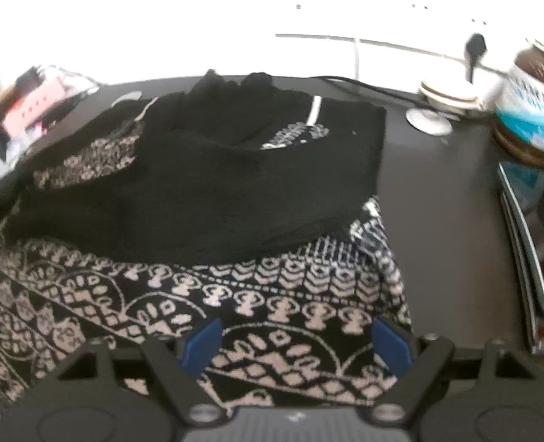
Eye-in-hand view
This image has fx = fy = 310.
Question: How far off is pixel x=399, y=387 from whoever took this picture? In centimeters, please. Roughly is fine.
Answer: Approximately 6 cm

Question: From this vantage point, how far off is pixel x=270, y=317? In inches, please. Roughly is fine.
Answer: Approximately 7 in

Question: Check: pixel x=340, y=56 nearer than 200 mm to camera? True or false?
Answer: False

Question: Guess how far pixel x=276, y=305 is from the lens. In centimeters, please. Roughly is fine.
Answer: Approximately 19 cm

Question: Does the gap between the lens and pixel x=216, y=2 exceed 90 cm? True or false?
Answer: False

